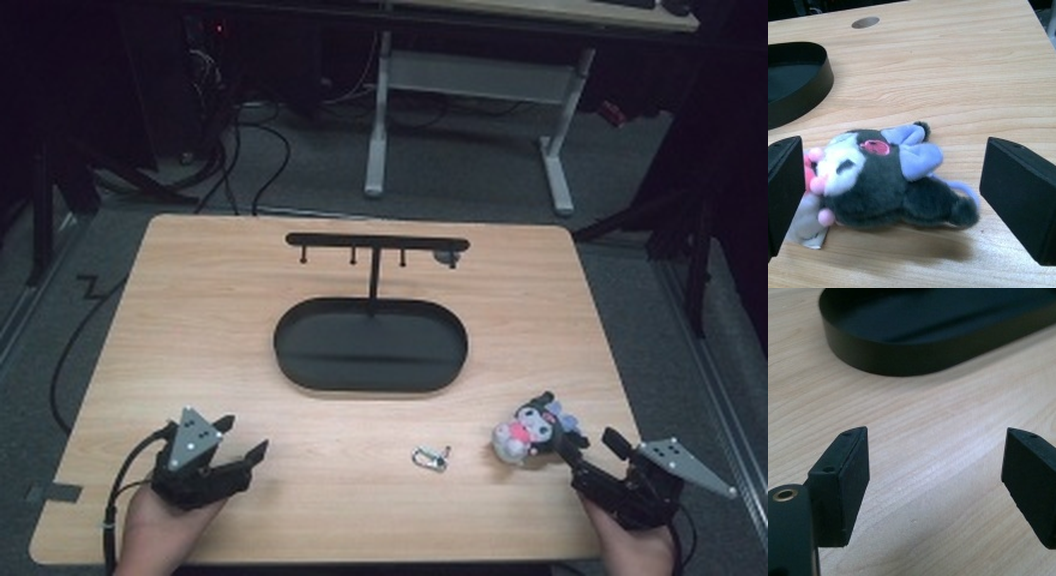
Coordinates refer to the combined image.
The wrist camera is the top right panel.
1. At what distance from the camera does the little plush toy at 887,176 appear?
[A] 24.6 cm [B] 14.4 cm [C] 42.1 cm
B
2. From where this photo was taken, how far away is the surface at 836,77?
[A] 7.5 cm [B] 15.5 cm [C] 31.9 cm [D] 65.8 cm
C
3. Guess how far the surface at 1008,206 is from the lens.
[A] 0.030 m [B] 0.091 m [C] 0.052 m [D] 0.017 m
B
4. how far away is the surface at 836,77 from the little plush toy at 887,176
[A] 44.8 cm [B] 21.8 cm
B
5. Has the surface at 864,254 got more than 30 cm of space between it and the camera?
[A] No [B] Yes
A
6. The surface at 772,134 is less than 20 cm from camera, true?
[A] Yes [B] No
B
